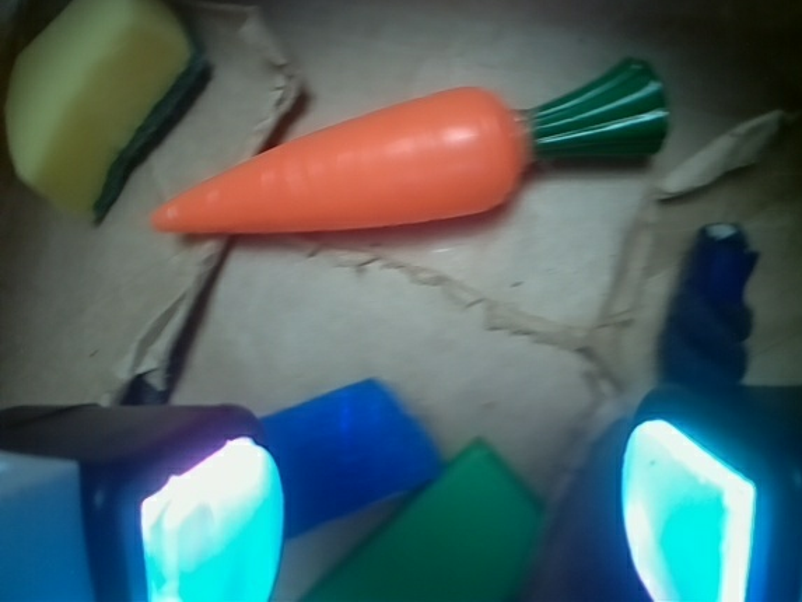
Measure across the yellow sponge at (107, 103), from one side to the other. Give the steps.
Actual size ≈ 4.3 cm
Edges: (30, 42), (158, 143)
Apparent size = √((158 − 30)² + (143 − 42)²) = 163 px
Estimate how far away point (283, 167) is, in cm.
10.5
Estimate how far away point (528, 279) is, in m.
0.113
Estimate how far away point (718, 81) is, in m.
0.107
